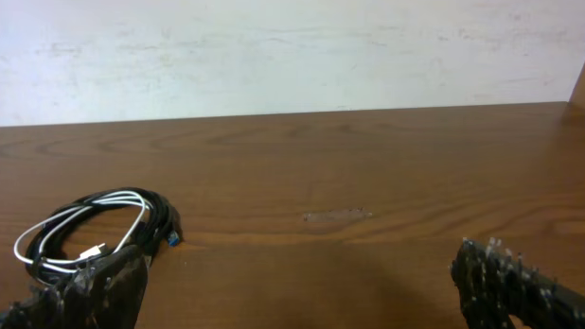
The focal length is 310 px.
Measured from the camera, the point at column 298, row 221 is 35.2 cm away.
Measured from the camera, the point at column 216, row 294 is 27.7 cm away.
Measured from the camera, the point at column 80, row 76 is 56.8 cm away.
Measured from the camera, the point at column 310, row 157 is 46.9 cm away.
Measured from the camera, the point at column 119, row 317 is 8.3 cm away.
